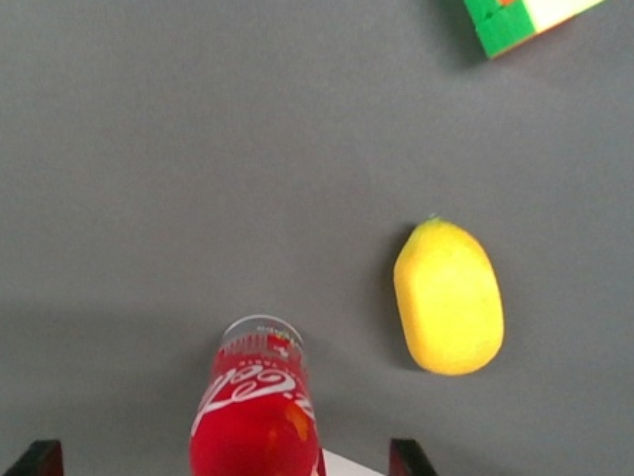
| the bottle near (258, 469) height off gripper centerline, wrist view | Down: 2.0 cm. |
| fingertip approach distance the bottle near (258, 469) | 2.7 cm. |
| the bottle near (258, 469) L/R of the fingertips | Right. |
